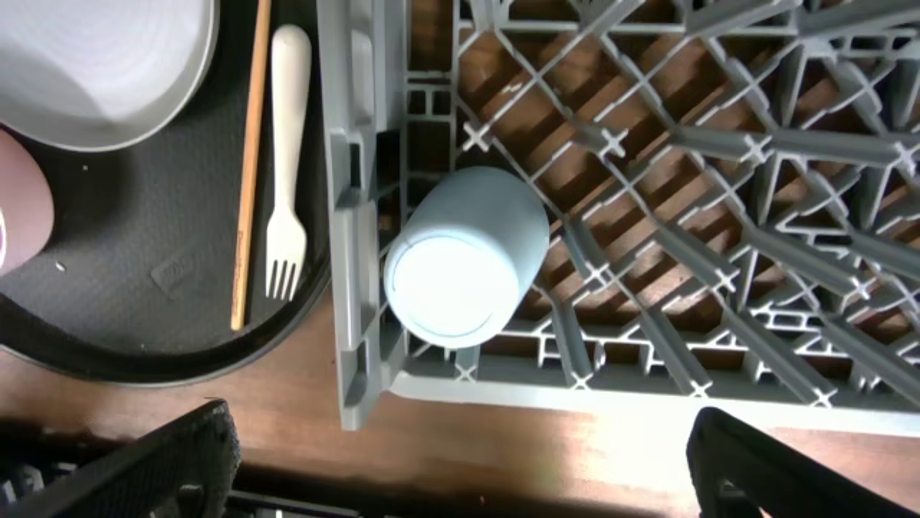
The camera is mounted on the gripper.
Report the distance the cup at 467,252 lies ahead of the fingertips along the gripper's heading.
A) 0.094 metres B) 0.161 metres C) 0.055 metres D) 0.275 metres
A
